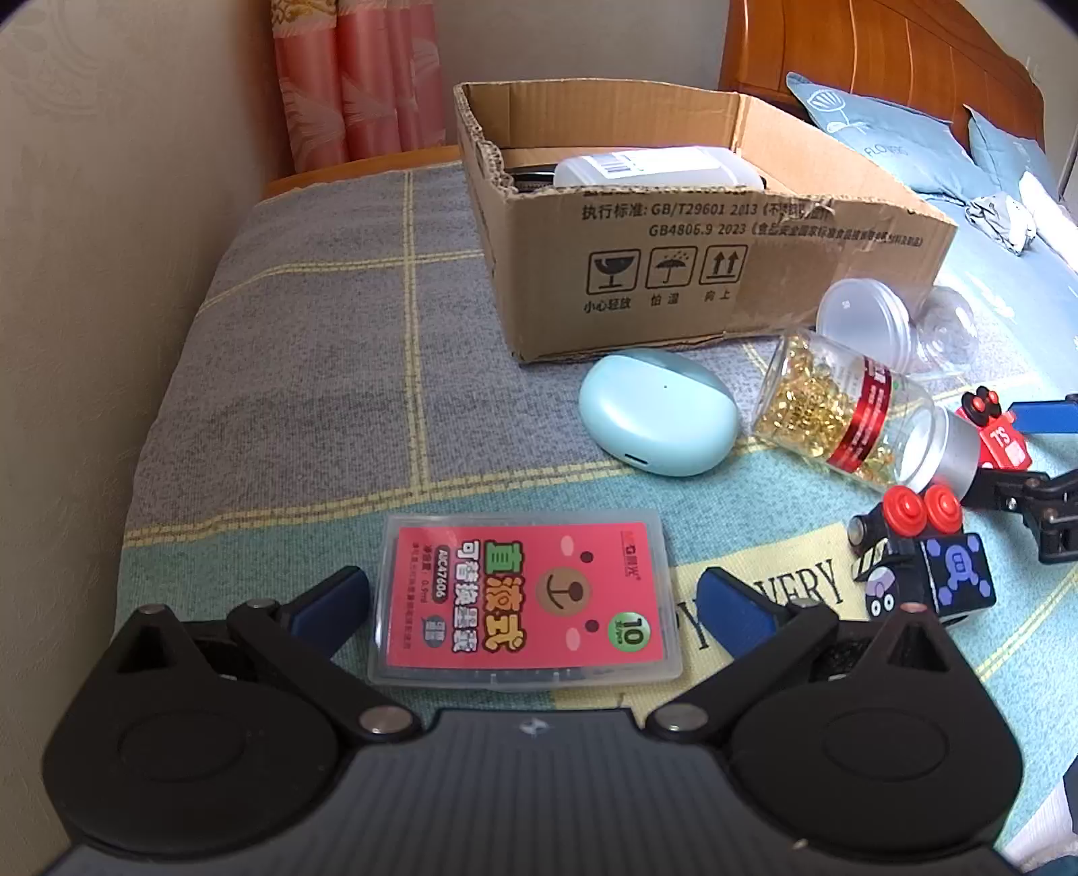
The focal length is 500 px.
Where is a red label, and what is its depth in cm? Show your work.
Pixel: (525, 606)
Edges: (391, 600), (656, 593)
Apparent size = √((656 − 391)² + (600 − 593)²) = 265 px
Physical size ≈ 7.6 cm
Distance from the camera = focal length × physical size / apparent size = 500 × 7.6 / 265 = 14.3 cm
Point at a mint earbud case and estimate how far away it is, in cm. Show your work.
Pixel: (657, 412)
Edges: (583, 379), (734, 445)
Apparent size = √((734 − 583)² + (445 − 379)²) = 165 px
Physical size ≈ 5.9 cm
Distance from the camera = focal length × physical size / apparent size = 500 × 5.9 / 165 = 17.9 cm
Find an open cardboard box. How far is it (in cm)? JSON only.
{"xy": [707, 283], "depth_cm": 18.7}
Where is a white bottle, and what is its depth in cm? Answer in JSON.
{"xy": [660, 169], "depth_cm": 16.8}
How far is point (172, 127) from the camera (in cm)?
22.4
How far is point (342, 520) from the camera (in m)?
0.163
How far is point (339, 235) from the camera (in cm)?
27.0
